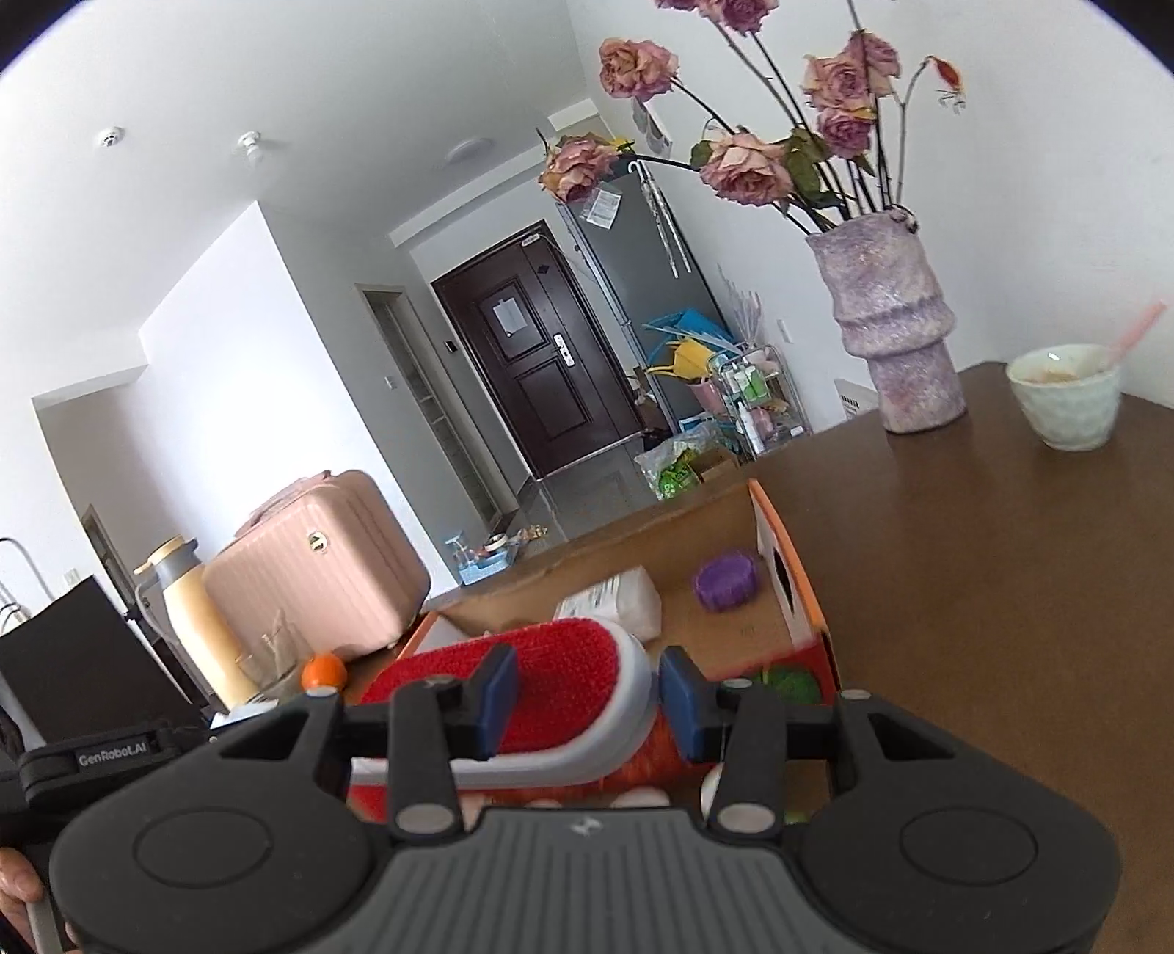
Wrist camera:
Prompt: the purple lid @ [725, 582] how wide
Response: 2.0in

Prompt: Checking: how far is the purple lid @ [725, 582] from my camera right now?
Response: 16.0in

